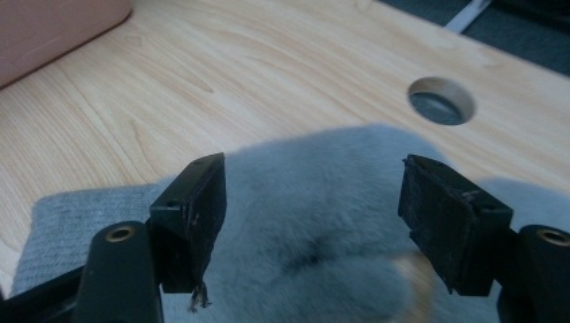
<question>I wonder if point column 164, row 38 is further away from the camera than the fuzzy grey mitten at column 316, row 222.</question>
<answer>Yes</answer>
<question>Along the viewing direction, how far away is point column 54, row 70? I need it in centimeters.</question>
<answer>24.2</answer>
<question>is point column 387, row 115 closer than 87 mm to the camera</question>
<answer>No</answer>
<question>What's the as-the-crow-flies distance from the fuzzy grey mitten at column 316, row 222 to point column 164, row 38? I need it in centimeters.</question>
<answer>22.4</answer>
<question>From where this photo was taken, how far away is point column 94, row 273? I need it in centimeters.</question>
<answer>5.4</answer>
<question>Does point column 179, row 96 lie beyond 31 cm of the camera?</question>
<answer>No</answer>
